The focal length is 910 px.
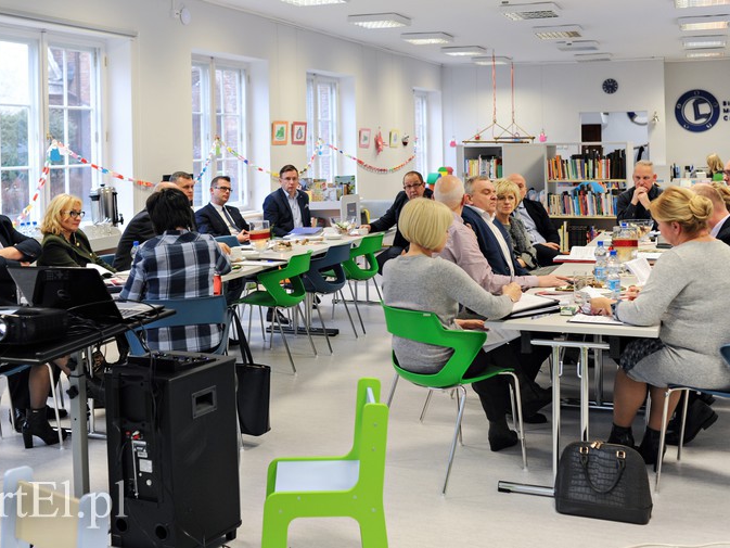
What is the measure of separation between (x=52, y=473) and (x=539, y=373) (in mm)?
3277

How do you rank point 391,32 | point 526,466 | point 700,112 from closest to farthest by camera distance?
point 526,466 < point 391,32 < point 700,112

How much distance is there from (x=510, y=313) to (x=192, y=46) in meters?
6.50

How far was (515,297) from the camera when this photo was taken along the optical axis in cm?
421

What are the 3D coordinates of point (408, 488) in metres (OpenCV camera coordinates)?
(0.19, 0.95, 4.05)

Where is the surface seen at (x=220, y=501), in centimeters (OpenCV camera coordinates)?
(-51, 81, 324)

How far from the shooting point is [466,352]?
3.95 metres

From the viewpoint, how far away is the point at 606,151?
18.1 meters

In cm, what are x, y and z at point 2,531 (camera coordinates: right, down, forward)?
(-78, 55, 195)

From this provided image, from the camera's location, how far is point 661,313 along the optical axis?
3706 mm

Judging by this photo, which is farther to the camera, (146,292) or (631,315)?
(146,292)

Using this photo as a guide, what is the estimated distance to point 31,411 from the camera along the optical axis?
4.69 m

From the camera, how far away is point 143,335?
4473 millimetres

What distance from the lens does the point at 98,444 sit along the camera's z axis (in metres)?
4.71

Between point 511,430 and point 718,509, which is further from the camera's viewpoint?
point 511,430

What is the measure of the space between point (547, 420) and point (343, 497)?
2.35 metres

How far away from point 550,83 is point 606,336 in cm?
1374

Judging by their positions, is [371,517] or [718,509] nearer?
[371,517]

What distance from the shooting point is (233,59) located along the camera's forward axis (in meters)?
10.6

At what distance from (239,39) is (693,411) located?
7236mm

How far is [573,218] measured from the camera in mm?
10083

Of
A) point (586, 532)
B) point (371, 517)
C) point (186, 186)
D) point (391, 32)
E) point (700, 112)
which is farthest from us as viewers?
point (700, 112)

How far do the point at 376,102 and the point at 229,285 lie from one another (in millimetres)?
8557
